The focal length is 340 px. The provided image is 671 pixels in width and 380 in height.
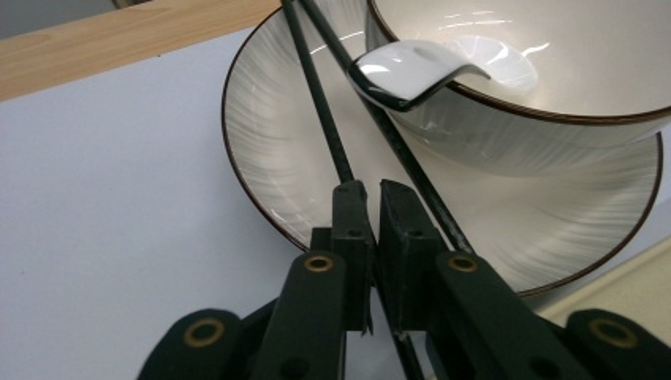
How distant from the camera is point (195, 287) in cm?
13.8

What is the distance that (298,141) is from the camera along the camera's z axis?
6.40 inches

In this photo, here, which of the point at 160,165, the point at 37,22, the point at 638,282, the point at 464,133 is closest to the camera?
the point at 464,133

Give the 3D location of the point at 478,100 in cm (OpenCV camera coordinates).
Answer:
(3.7, -2.4, 9.0)

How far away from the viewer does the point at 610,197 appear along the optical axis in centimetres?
13.0

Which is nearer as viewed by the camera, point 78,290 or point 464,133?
point 464,133

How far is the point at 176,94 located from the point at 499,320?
0.634ft

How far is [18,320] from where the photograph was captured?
133mm

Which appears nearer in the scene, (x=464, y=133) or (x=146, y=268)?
(x=464, y=133)

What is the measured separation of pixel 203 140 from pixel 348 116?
0.245 feet

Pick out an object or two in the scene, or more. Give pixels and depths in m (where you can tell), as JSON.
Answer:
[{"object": "white spoon", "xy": [412, 73], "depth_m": 0.074}, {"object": "chopsticks", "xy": [322, 102]}]

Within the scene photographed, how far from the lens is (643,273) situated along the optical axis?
0.135 meters

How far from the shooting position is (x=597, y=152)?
100 mm

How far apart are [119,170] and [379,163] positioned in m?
0.125

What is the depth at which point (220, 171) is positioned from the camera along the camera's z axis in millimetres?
165

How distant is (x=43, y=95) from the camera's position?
0.626 ft

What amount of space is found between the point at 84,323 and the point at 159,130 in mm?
95

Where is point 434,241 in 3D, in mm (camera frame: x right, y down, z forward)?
(21, 11, 74)
